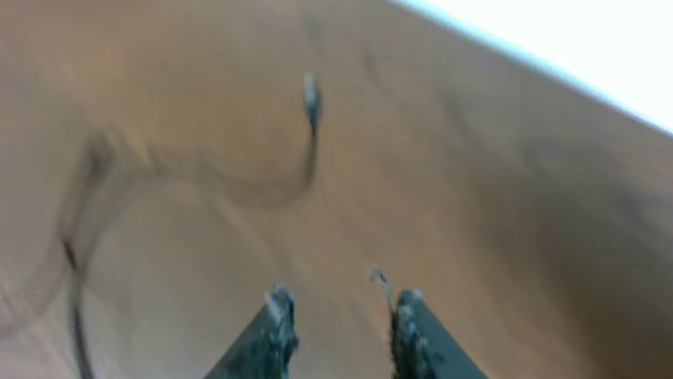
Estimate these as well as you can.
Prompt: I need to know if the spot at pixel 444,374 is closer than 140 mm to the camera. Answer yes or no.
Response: Yes

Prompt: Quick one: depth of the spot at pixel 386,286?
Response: Approximately 15.3 in

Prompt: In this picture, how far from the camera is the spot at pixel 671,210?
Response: Approximately 16.5 in

